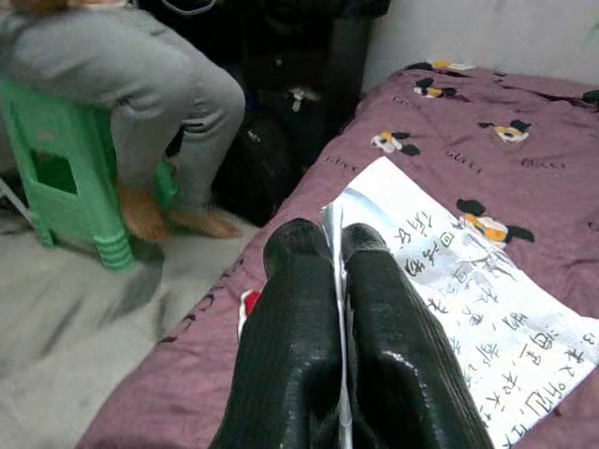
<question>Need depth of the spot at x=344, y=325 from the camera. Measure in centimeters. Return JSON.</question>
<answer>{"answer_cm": 6.9}</answer>
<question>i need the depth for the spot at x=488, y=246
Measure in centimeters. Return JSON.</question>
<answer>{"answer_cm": 11.9}</answer>
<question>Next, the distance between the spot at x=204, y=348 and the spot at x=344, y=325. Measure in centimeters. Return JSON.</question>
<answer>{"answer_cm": 40.7}</answer>
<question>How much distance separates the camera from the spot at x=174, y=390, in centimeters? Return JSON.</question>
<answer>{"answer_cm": 38.5}</answer>
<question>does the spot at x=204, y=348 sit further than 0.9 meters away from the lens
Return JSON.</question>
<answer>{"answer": false}</answer>
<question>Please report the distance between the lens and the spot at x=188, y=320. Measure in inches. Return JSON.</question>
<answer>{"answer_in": 19.1}</answer>
